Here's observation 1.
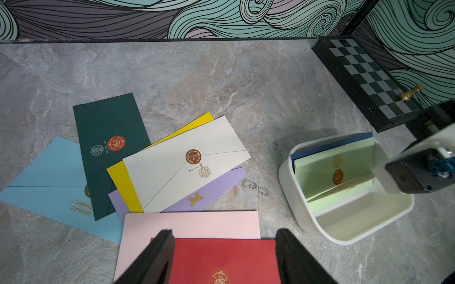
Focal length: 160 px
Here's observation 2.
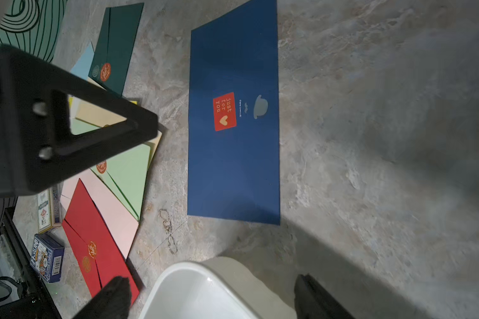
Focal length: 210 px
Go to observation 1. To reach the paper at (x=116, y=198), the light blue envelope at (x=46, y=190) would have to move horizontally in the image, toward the right.
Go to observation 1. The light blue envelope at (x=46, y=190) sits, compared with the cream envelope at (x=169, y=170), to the left in the photo.
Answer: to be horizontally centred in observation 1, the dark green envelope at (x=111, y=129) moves right.
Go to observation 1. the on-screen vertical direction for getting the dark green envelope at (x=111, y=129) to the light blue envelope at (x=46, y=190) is down
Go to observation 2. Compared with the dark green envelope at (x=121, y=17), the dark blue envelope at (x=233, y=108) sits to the right in the photo.
